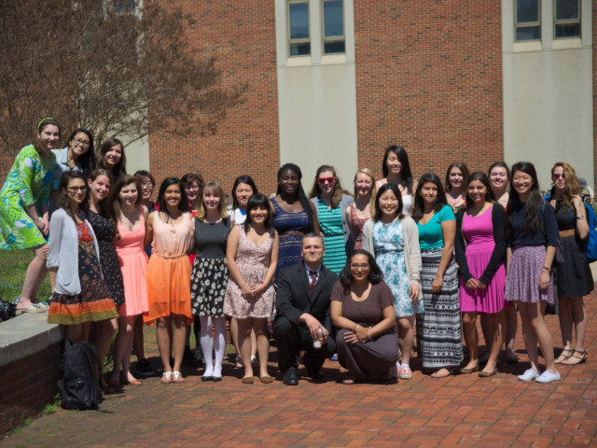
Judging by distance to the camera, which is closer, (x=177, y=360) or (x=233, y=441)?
(x=233, y=441)

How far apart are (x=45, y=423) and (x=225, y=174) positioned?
2258 centimetres

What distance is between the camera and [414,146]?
2684 centimetres

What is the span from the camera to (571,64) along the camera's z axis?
25770 mm

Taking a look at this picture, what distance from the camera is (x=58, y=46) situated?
16070 millimetres

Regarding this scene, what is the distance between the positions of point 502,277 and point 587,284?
0.90 meters

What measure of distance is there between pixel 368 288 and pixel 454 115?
20041mm

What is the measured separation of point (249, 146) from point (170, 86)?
7.36 metres

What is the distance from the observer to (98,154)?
778 centimetres

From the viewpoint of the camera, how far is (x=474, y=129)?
26378mm

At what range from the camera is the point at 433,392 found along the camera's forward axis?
6.81 m

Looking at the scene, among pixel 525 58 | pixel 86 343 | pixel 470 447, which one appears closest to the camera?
pixel 470 447

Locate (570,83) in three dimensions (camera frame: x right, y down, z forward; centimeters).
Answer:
(892, -460, 2572)

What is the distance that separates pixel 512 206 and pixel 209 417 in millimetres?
3358

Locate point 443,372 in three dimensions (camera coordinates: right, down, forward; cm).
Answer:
(137, 140, 739)

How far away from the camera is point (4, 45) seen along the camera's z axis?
13430mm

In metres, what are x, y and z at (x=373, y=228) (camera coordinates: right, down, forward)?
(0.73, 0.04, 7.60)

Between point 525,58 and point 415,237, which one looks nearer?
point 415,237

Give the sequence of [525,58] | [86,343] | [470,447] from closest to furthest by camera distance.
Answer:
1. [470,447]
2. [86,343]
3. [525,58]

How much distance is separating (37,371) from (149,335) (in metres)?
3.63

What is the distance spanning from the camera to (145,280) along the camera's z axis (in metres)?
7.42

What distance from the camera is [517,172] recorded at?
717cm

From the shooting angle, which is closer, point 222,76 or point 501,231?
point 501,231
